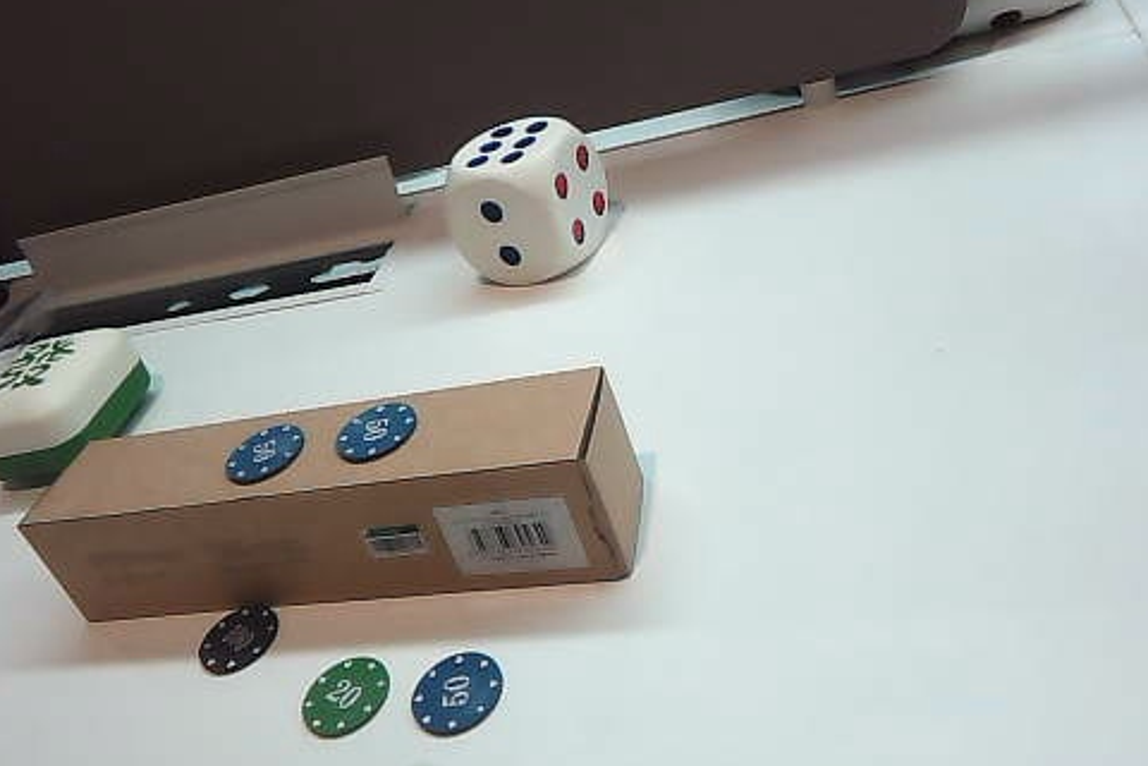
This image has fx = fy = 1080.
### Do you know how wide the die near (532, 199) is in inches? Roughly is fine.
4 in.

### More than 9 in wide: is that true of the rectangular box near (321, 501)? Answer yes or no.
No.

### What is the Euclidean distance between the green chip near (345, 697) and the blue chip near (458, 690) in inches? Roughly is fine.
2 in.

